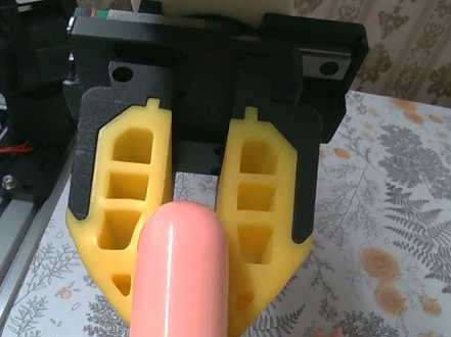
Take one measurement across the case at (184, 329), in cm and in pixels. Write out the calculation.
Real size: about 2.0 cm
Endpoints: (130, 327), (227, 332)
Size in pixels = sqrt((227 - 130)^2 + (332 - 327)^2) = 97 px
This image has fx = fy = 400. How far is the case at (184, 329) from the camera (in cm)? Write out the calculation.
Depth = focal length * real size / size in pixels = 400 * 2.0 / 97 = 8.2 cm
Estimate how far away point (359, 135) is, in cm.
55.0
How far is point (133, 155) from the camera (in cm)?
11.8
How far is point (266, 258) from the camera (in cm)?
11.3
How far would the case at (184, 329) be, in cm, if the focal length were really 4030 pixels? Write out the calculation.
Depth = focal length * real size / size in pixels = 4030 * 2.0 / 97 = 83.1 cm
